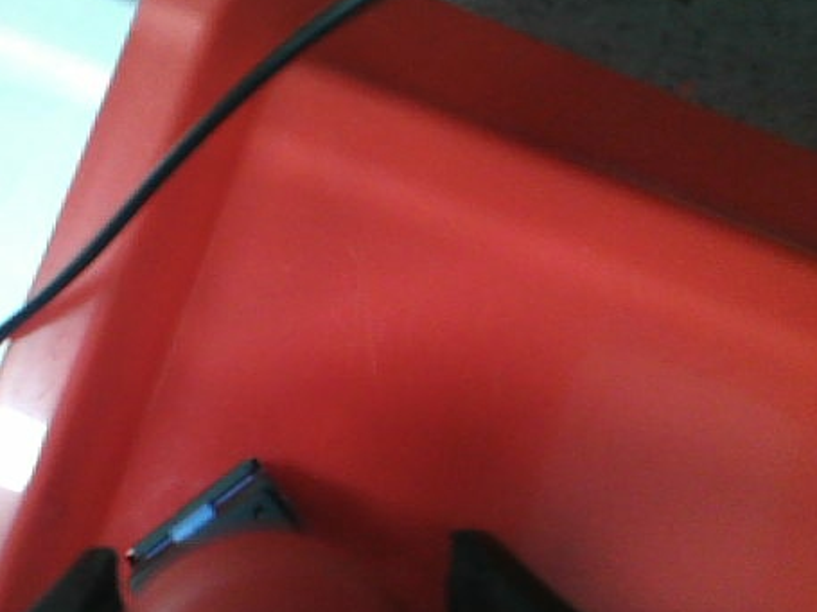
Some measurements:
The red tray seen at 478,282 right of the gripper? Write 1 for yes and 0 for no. 1
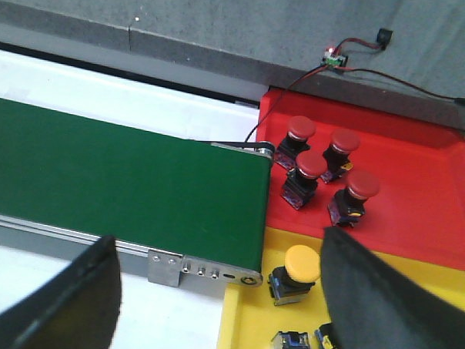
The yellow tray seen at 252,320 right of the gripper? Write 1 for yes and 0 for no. 1
